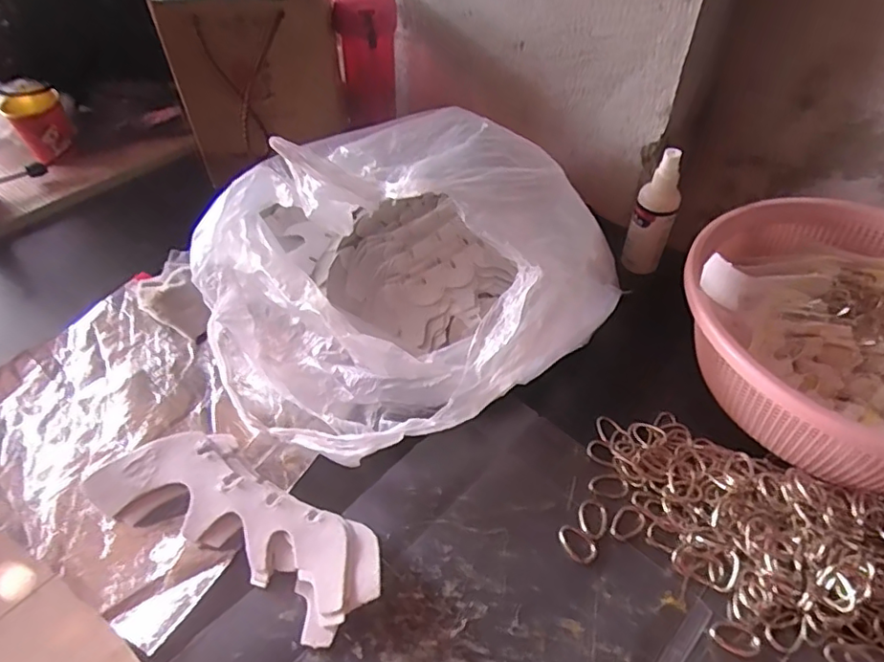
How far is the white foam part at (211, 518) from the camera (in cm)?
41.4
